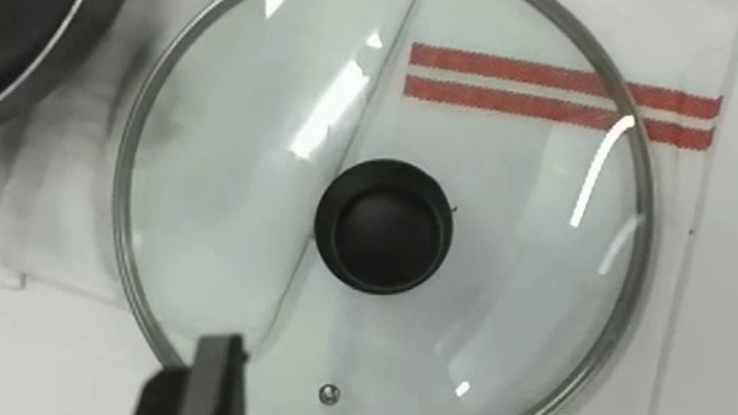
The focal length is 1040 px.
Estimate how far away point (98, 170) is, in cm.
48.5
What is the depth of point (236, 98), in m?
0.48
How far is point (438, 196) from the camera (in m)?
0.45
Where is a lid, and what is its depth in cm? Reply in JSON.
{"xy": [384, 225], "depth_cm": 44.0}
